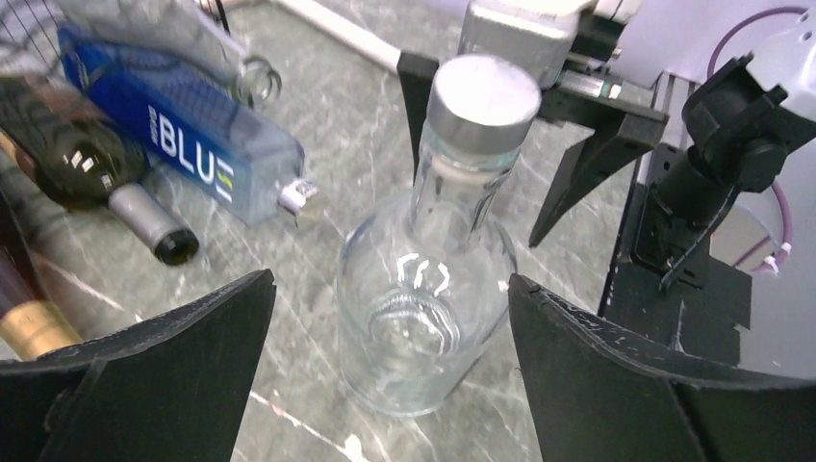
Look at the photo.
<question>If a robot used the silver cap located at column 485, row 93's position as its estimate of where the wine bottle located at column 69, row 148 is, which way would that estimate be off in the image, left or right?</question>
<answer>Right</answer>
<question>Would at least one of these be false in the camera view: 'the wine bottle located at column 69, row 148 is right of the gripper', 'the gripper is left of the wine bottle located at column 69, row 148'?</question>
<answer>Yes</answer>
